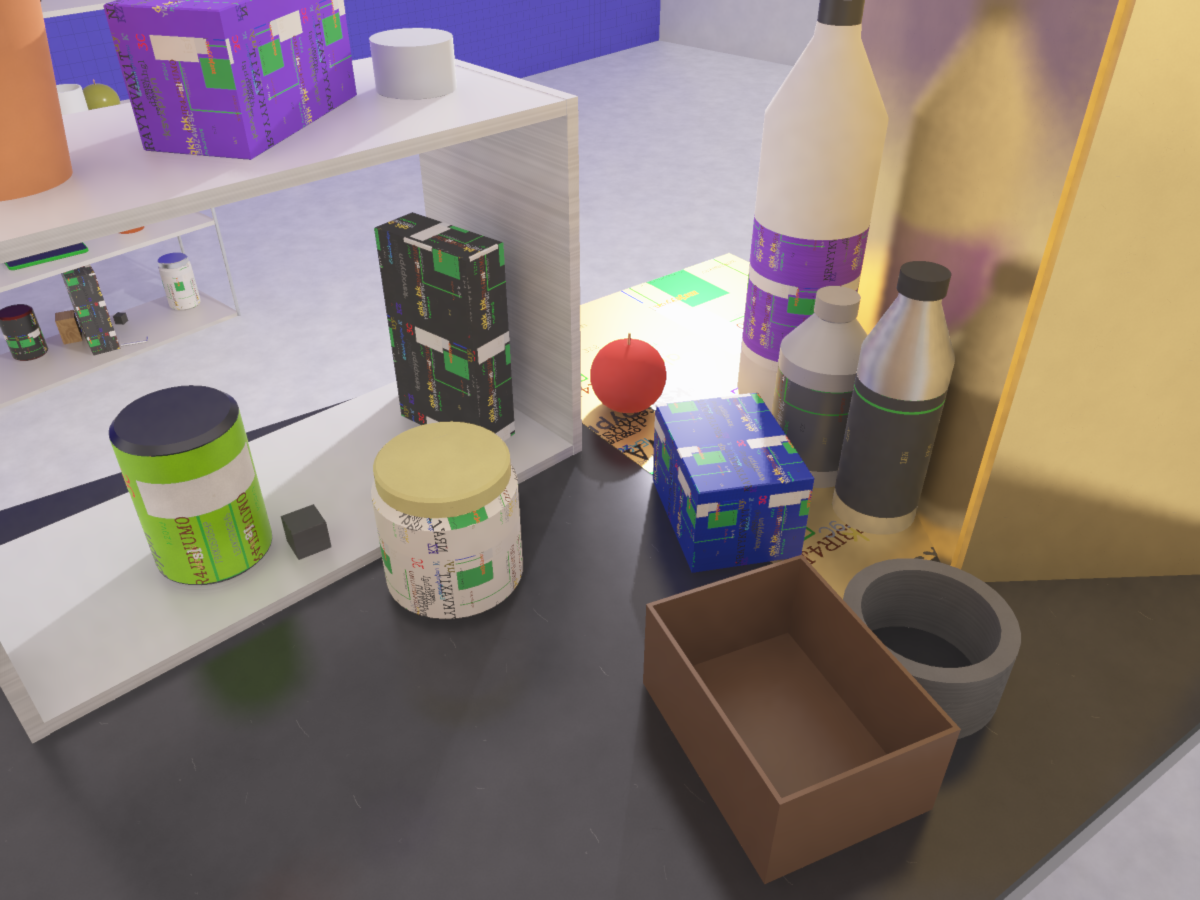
Q: Between the surface at (244, 237) and the cap at (413, 63), which is further from where the shot was taken? Tell me briefly.
A: The surface at (244, 237) sits farther back.
Q: Between the bin at (793, 714) and the surface at (511, 159), which is further from where the shot was taken? Tell me briefly.
A: The surface at (511, 159) sits farther back.
Q: Between the surface at (586, 132) and the jar at (448, 519), which is further from where the shot was taken? Tell me briefly.
A: The surface at (586, 132) sits farther back.
Q: Between the surface at (831, 573) and the surface at (193, 370), which is further from where the shot was taken? Tell me briefly.
A: The surface at (193, 370) sits farther back.
